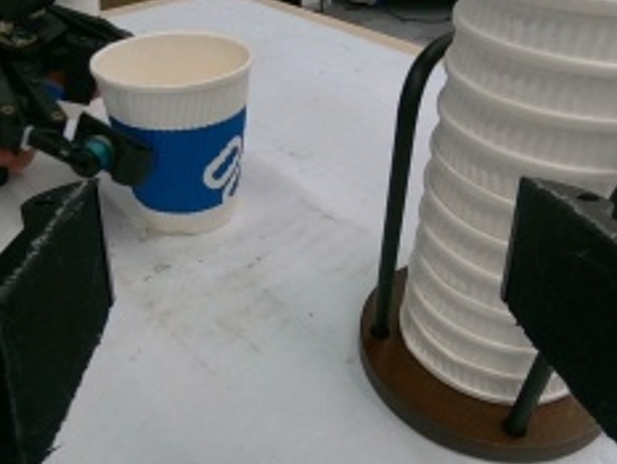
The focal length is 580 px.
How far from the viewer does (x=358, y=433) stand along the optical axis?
8.70 inches

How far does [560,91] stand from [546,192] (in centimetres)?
6.5

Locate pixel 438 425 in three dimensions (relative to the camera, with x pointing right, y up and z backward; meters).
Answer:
(0.047, -0.071, -0.214)

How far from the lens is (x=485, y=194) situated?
17.9cm

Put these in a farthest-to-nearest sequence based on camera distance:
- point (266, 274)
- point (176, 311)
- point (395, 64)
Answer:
point (395, 64) > point (266, 274) > point (176, 311)

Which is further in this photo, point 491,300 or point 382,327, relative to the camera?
point 382,327

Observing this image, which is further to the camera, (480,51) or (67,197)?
(480,51)

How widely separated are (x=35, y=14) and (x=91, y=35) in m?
0.033

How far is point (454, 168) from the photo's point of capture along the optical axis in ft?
0.619

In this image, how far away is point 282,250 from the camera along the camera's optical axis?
0.309 m

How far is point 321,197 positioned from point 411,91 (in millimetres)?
167

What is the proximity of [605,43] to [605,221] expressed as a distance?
73 millimetres

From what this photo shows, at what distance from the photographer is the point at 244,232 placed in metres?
0.321

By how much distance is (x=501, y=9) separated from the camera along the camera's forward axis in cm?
15.7

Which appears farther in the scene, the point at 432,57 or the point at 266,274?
the point at 266,274

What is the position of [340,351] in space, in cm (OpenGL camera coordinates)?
(1.3, -5.2, -25.4)

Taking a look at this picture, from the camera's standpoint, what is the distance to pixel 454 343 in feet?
0.709

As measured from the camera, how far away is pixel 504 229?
181mm

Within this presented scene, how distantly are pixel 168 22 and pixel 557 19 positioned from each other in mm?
546

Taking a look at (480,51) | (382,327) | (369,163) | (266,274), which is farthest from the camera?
(369,163)

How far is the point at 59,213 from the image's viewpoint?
8.8 cm

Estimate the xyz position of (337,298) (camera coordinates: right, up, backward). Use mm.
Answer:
(14, -32, -281)
